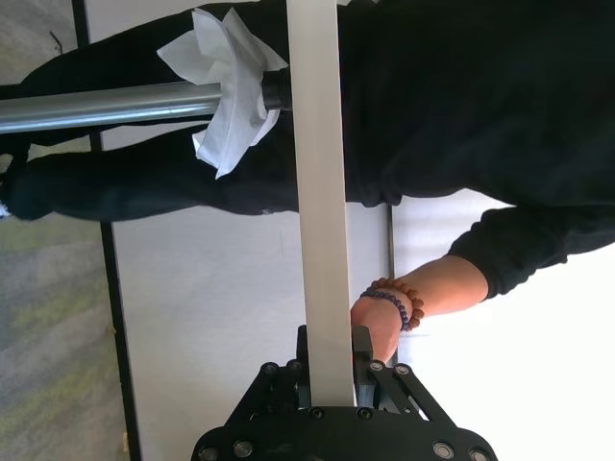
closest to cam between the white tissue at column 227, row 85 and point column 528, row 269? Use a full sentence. Between the white tissue at column 227, row 85 and point column 528, row 269, the one more in the foreground is the white tissue at column 227, row 85.
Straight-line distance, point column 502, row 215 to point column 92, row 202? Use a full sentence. Measured in 3D, the distance from point column 502, row 215 to point column 92, row 202 is 76.7 centimeters.
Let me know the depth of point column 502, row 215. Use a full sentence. Point column 502, row 215 appears at a camera distance of 64.8 centimeters.
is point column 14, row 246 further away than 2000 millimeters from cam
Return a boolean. false
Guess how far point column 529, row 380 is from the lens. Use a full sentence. In this image, the depth of point column 529, row 380 is roughly 124.5 centimeters.
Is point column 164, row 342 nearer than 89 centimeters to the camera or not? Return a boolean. false
